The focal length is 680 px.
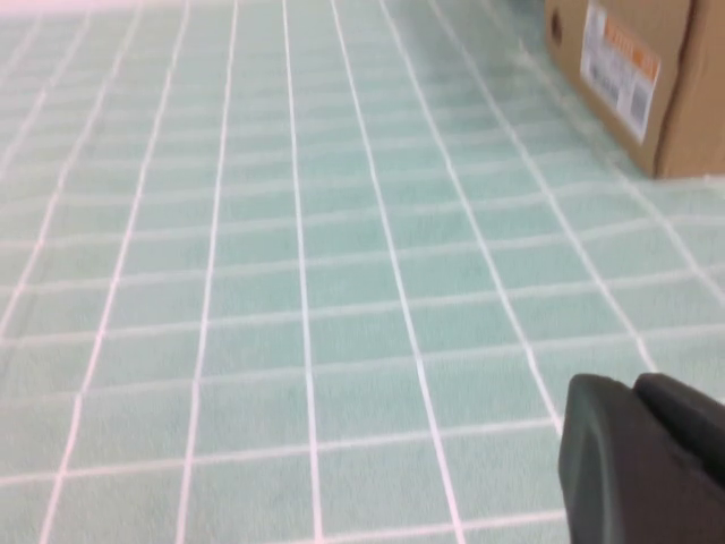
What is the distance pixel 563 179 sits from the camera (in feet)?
1.328

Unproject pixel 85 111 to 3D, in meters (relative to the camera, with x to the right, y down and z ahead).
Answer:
(-0.204, -0.127, 0.516)

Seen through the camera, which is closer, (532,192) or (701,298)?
(701,298)

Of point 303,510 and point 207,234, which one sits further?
point 207,234

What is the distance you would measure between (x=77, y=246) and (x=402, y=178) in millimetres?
190

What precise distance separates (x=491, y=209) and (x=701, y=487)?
32.4 centimetres

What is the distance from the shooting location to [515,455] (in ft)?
0.845

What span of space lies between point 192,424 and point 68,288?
0.397 feet

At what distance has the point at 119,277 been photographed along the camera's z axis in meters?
0.356

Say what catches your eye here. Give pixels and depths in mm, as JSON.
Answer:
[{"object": "label", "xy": [619, 70], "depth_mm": 420}]

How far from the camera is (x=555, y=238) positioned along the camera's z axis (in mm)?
361

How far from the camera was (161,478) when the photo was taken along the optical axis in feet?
0.846

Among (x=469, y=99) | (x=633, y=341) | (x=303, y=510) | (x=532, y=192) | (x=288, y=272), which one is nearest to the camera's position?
(x=303, y=510)

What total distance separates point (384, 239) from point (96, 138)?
238 millimetres

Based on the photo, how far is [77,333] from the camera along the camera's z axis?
1.062ft

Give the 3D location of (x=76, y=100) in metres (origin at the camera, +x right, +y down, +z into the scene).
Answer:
(-0.218, -0.141, 0.534)

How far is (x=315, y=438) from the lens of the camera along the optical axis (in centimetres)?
26.9

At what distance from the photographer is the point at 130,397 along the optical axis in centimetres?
29.1
